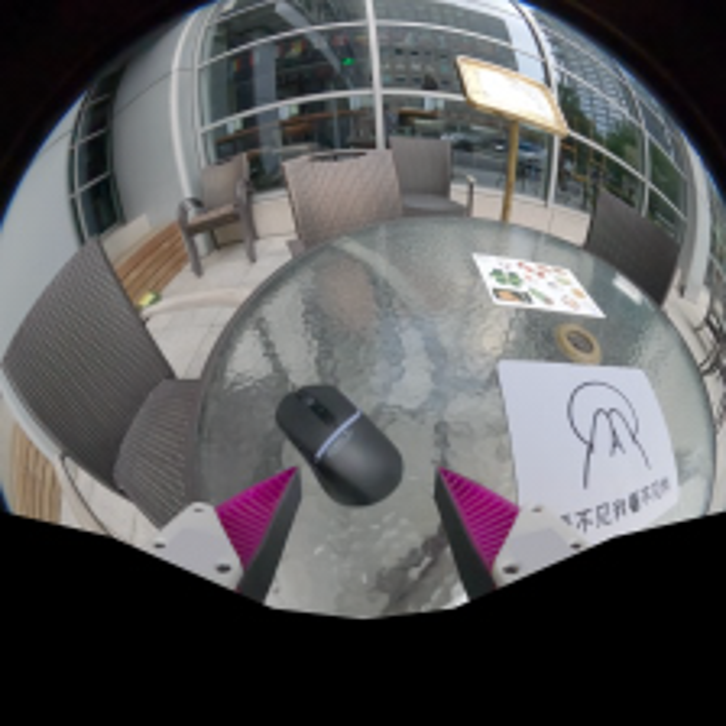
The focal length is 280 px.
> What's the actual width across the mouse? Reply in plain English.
I'd say 0.054 m.
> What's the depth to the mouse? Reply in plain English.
Close to 0.185 m.
